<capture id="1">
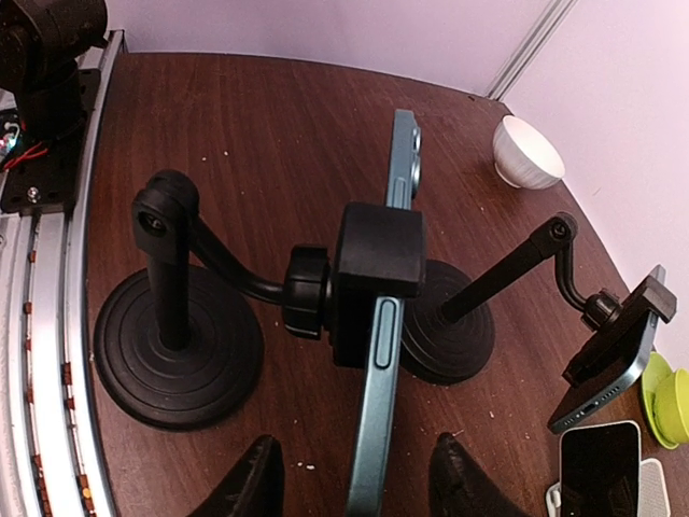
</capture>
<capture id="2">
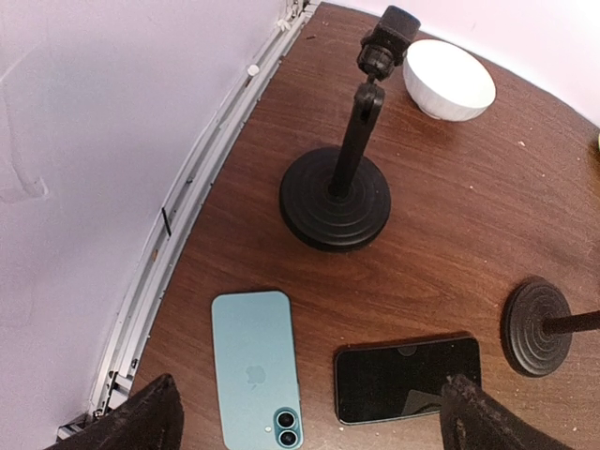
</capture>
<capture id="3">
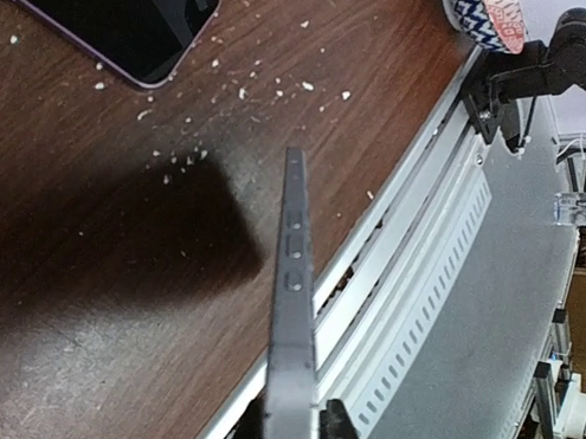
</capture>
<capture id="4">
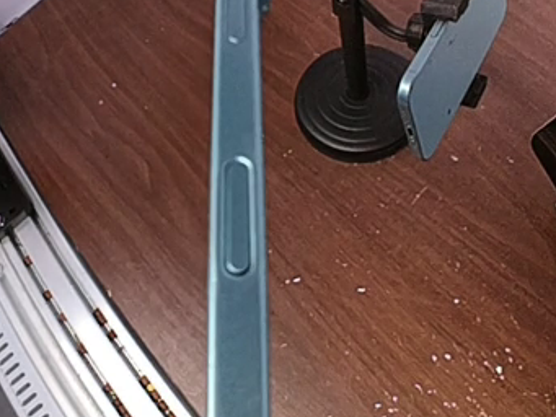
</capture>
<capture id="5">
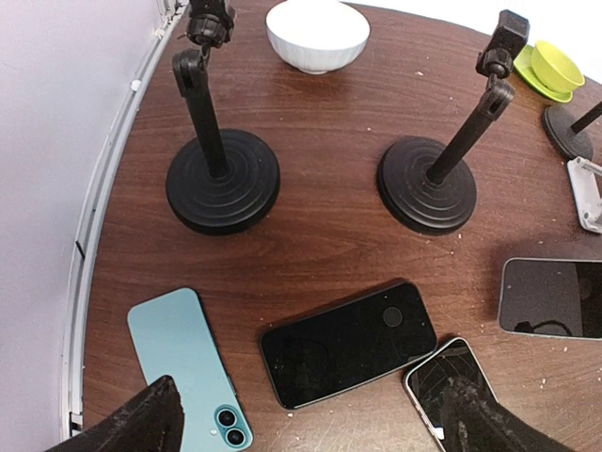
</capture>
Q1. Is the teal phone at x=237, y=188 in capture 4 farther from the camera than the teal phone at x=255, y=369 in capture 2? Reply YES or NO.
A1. NO

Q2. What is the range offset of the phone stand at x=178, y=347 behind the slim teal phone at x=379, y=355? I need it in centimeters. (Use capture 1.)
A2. 12

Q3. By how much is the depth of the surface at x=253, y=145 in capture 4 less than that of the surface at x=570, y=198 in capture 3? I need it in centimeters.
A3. 48

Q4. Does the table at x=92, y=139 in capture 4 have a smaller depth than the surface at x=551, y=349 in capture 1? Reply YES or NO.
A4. NO

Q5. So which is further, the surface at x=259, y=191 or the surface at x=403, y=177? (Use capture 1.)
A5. surface at x=259, y=191

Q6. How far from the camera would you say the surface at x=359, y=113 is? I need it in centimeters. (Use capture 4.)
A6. 45

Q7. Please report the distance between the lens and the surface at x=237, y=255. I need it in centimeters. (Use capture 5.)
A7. 28

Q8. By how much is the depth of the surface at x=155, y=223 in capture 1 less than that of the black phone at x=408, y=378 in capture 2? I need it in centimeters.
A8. 16

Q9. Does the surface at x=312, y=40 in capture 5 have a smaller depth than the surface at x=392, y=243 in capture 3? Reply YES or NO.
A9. NO

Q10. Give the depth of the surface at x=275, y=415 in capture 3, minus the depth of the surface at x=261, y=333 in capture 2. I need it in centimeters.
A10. -20

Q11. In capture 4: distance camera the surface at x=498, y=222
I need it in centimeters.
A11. 41

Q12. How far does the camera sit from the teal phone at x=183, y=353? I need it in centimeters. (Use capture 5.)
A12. 24

